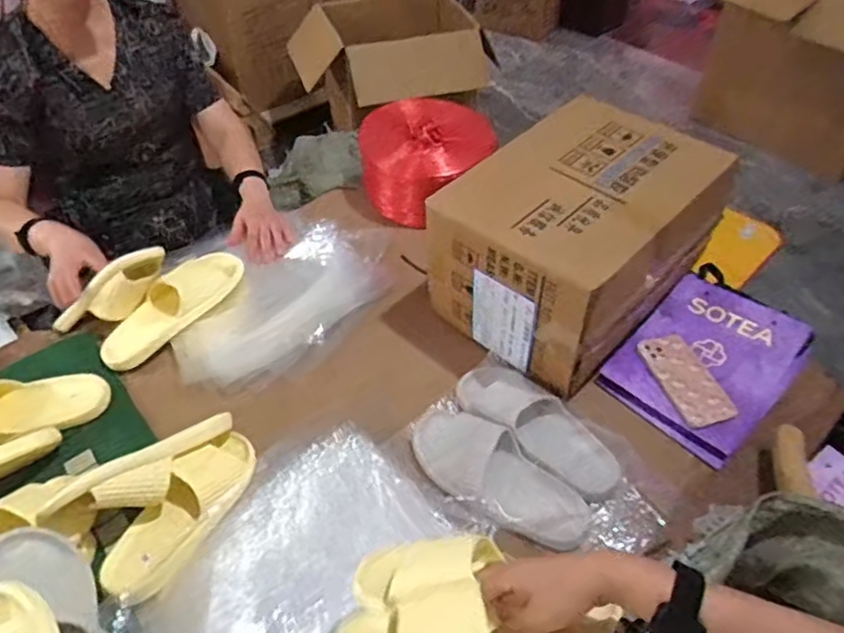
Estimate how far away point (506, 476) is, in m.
0.80
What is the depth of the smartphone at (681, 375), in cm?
95.7
